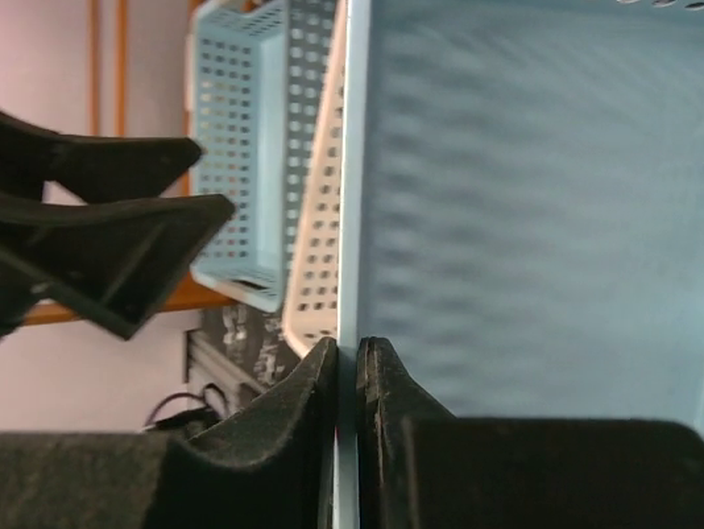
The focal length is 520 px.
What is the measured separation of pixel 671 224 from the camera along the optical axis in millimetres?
219

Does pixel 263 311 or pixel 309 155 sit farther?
pixel 263 311

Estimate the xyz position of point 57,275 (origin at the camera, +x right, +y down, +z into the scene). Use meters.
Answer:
(-0.131, 0.005, 0.235)

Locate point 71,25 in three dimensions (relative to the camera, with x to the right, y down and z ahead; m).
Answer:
(-0.368, -0.313, 0.709)

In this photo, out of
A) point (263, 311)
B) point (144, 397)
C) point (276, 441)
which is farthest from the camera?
point (144, 397)

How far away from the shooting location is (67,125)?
72.7 centimetres

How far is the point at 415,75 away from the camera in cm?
18.7

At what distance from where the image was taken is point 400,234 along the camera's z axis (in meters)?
0.189

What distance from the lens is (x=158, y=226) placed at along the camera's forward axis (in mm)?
253

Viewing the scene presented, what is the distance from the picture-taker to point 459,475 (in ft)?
0.105

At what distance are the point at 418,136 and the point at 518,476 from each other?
0.169 metres

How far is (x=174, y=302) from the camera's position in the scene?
0.661m

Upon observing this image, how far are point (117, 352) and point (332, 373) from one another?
0.808 metres

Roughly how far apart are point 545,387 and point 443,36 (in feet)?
0.472

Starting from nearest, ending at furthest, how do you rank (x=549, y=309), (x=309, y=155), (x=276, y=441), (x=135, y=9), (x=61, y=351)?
1. (x=276, y=441)
2. (x=549, y=309)
3. (x=309, y=155)
4. (x=135, y=9)
5. (x=61, y=351)

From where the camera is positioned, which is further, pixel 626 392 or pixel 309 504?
pixel 626 392

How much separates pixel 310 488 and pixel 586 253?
0.172 metres

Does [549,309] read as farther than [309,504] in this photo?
Yes

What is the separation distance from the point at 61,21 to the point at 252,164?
0.329m

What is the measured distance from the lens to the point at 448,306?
0.654ft

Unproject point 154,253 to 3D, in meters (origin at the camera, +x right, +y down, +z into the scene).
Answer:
(-0.096, -0.005, 0.258)

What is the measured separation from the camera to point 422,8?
0.182m

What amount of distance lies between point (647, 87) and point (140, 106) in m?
0.709
